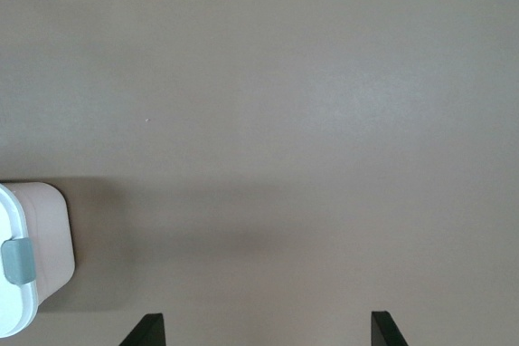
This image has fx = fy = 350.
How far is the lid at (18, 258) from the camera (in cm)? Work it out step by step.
Real span ≈ 19.0 cm
Edge pixels: (18, 203), (18, 331)
Span in pixels = 331 - 203 = 128 px
Distance from the camera = focal length · real span / span in pixels = 350 · 19.0 / 128 = 52.0 cm
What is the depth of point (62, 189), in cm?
62.6
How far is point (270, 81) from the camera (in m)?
0.583
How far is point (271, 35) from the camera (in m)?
0.571
